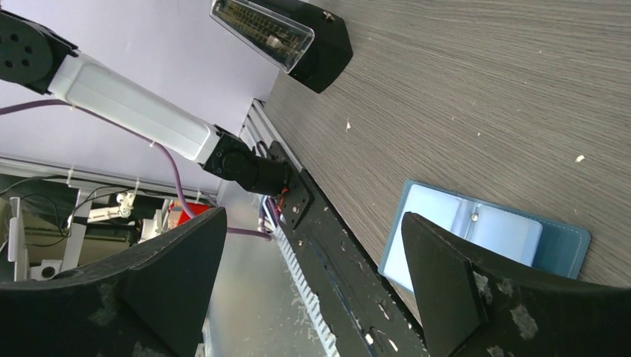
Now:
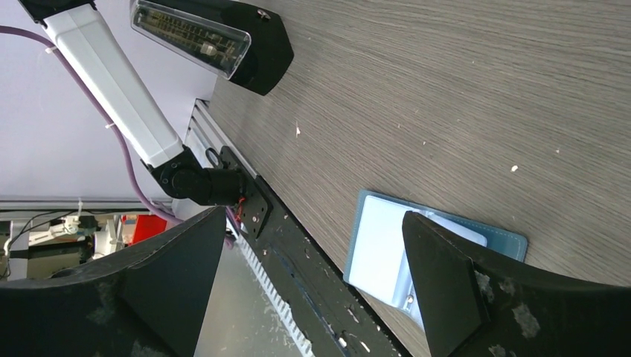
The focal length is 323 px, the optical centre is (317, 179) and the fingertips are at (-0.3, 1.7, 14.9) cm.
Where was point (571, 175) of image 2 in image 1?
out of view
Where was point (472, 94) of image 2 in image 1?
[536, 84]
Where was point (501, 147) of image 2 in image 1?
[566, 137]
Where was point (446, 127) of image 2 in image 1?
[505, 118]
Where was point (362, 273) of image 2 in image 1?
[399, 266]
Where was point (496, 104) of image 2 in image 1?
[563, 92]
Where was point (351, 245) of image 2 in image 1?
[390, 237]
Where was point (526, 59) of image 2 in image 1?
[602, 46]
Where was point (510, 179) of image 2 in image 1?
[575, 170]
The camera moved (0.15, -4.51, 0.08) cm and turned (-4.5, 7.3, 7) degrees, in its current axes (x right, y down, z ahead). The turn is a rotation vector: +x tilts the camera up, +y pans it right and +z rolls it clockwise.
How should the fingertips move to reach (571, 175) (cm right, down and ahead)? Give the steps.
In image 1: out of view, so can't triangulate
Depth by eye: about 21.4 cm
Right of the camera: about 17.1 cm
Down from the camera: about -0.3 cm
From the fingertips = (right, down, depth) - fingertips = (17.1, -0.3, 21.4) - (-0.3, 1.7, 14.9) = (17.4, -2.0, 6.5) cm
Between the fingers? no
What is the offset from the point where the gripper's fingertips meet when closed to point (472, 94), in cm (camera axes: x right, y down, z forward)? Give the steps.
In image 1: (536, 84)
Lens distortion: small
Corrected for the turn = (536, 84) rotated by (4.5, -7.3, -7) degrees = (472, 41)
Disparity in y = 41 - 94 = -53 px
Pixels from centre = 41 - 179 = -138 px
Depth = (focal length * move down - pixels from centre * move ahead) / disparity = (323 * (-4.51) - (-138) * 0.08) / (-53) = (-1456.73 - (-11.04)) / (-53) = -1445.69 / (-53) = 27.3 cm
Right of the camera: about 13.3 cm
Down from the camera: about -7.3 cm
From the fingertips = (right, down, depth) - fingertips = (13.3, -7.3, 27.3) - (-0.3, 1.7, 14.9) = (13.6, -9.0, 12.4) cm
Between the fingers? no
